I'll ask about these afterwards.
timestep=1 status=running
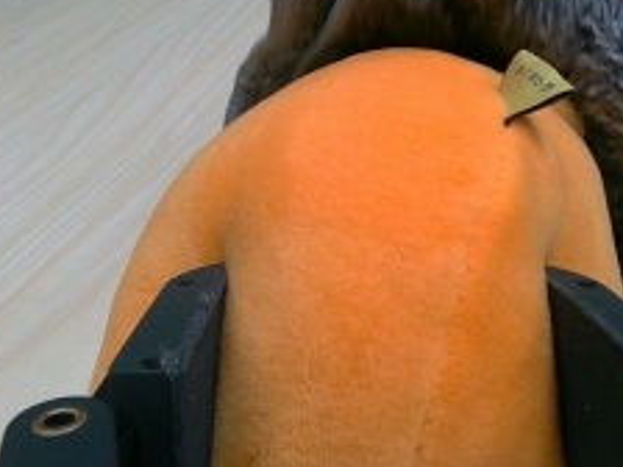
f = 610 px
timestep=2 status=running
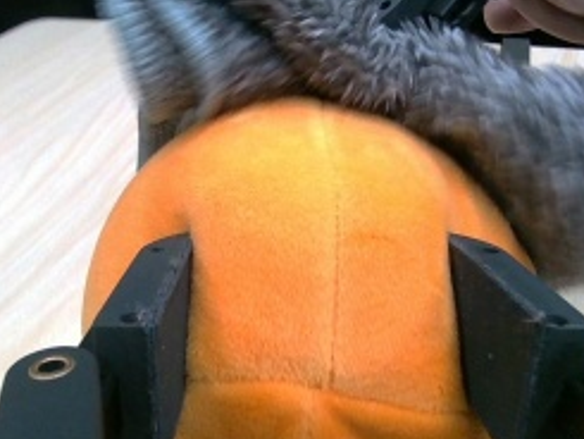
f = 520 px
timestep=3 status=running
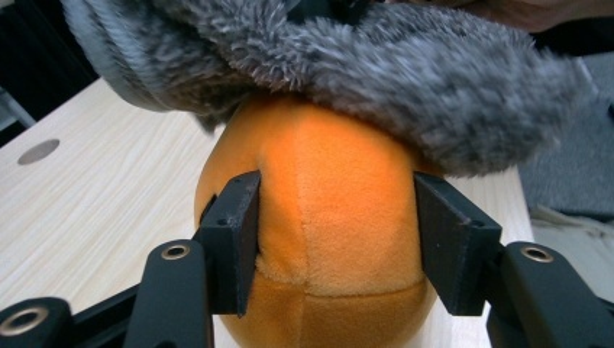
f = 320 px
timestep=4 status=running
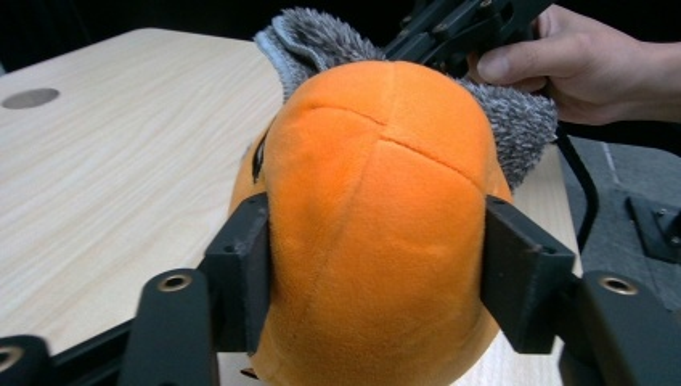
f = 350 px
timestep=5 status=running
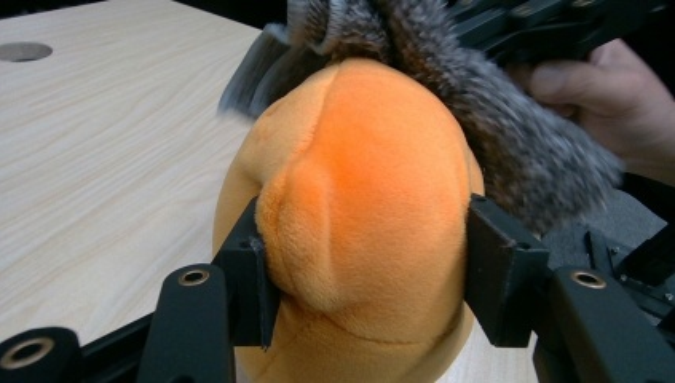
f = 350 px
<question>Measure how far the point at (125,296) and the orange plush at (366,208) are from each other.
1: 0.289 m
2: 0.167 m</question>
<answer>2</answer>
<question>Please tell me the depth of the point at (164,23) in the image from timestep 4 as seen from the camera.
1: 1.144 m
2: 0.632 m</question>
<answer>1</answer>
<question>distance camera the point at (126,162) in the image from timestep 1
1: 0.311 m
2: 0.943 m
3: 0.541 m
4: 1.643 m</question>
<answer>1</answer>
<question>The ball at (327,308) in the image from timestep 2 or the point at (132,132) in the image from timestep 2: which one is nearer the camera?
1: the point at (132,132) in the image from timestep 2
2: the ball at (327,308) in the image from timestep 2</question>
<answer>2</answer>
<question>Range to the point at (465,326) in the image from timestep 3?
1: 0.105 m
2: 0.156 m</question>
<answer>2</answer>
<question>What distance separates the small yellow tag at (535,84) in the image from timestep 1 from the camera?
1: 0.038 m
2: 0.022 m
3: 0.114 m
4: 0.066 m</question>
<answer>3</answer>
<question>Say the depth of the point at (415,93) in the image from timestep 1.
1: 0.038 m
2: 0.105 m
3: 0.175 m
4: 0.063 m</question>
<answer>2</answer>
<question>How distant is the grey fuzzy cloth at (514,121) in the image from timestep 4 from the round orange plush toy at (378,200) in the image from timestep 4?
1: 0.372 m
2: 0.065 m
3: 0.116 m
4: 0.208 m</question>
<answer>3</answer>
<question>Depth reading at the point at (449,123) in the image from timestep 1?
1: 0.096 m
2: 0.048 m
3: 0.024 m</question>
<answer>1</answer>
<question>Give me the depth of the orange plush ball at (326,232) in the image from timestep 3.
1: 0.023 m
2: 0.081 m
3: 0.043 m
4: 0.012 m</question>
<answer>2</answer>
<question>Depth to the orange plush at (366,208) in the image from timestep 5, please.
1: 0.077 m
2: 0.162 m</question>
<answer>1</answer>
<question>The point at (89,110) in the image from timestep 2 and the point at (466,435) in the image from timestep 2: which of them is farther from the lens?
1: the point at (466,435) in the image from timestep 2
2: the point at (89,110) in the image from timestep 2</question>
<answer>2</answer>
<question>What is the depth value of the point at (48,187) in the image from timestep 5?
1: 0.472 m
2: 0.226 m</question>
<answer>2</answer>
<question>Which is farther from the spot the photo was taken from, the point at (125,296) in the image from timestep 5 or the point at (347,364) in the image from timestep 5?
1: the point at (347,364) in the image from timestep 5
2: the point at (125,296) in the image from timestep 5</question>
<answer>2</answer>
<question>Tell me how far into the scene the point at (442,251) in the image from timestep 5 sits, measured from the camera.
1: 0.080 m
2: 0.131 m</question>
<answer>1</answer>
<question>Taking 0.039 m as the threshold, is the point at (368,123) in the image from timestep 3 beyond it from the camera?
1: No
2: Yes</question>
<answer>2</answer>
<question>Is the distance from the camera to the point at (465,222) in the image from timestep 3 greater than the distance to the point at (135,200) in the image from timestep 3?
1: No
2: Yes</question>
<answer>1</answer>
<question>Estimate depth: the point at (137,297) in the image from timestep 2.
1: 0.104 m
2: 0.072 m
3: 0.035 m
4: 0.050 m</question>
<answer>2</answer>
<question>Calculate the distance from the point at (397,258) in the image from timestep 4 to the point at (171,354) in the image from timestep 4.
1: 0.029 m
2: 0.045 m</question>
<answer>2</answer>
